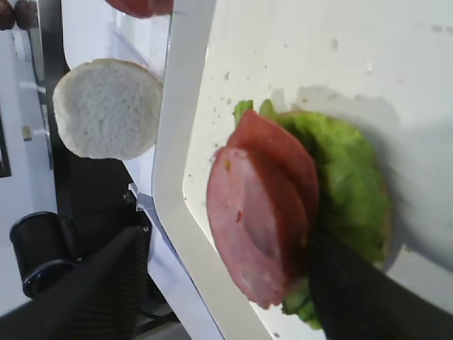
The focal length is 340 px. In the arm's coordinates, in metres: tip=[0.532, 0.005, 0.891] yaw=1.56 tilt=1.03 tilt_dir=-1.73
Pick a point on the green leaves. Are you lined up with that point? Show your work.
Green leaves: at (346, 184)
Where the gripper would land if it went straight down: (263, 244)
Error right in the picture ≈ 0.013 m
Error up in the picture ≈ 0.022 m
Picture right, in the arm's axes = (cos(yaw), sin(yaw)) = (cos(1.56), sin(1.56)) = (0.011, 1.000)
Picture up, in the arm's axes = (-sin(yaw), cos(yaw)) = (-1.000, 0.011)
Move = error right × picture right + error up × picture up = 0.013 × (0.011, 1.000) + 0.022 × (-1.000, 0.011) = (-0.022, 0.013) m
Target = tip + move = (0.532, 0.005) + (-0.022, 0.013) = (0.510, 0.018) m
Length of the move = √((-0.022)² + 0.013²) = 0.026 m
Lined up (within 0.02 m)? 0.026 ≥ 0.02, so no
